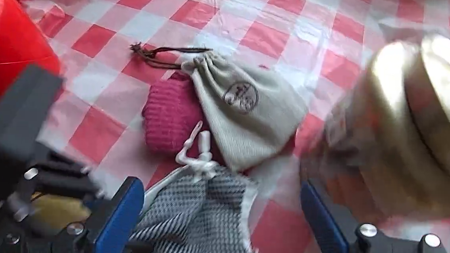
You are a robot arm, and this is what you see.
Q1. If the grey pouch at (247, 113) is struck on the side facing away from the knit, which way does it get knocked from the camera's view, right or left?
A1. left

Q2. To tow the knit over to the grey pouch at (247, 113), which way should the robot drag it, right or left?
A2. right

